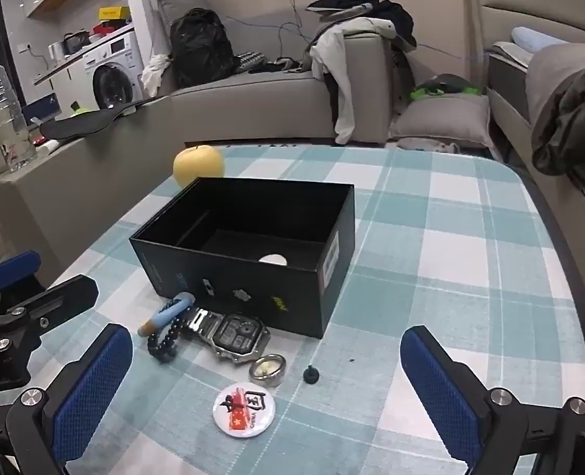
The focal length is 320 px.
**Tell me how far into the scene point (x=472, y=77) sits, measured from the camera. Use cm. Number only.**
145.7

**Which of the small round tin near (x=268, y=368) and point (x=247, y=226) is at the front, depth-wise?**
small round tin near (x=268, y=368)

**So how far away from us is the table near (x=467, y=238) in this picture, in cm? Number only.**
30.8

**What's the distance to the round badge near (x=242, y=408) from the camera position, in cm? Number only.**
19.1

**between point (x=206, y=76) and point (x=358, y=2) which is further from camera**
point (x=206, y=76)

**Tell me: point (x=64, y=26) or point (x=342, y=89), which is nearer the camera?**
point (x=342, y=89)

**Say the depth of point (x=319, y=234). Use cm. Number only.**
32.5

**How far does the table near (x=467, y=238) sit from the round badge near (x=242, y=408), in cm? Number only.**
27.4

